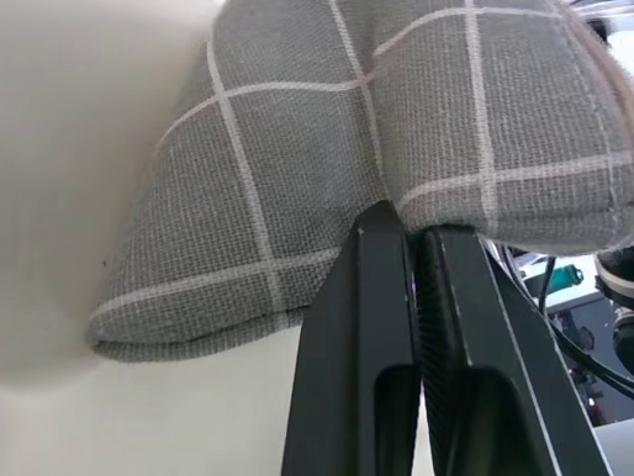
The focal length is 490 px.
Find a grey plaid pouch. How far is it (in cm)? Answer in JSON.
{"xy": [405, 68], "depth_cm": 10.4}
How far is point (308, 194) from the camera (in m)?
0.099
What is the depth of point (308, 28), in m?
0.124
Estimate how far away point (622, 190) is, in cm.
8.6
